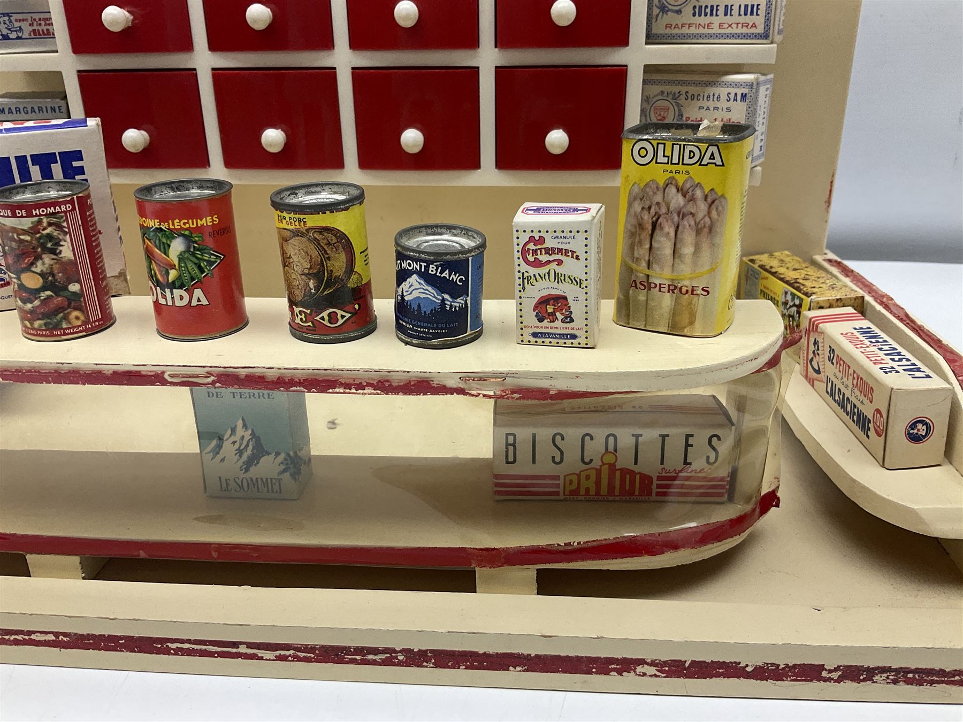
* **dist point (814, 19) to the cardboard packaging at (614, 450):** 165 mm.
* **distance camera to the miniature tin can at (682, 226):** 284 mm.
* **closest between point (671, 545) and point (296, 159):** Point (671, 545).
* **farther from lens, the cardboard packaging at (614, 450) or point (814, 19):** Point (814, 19).
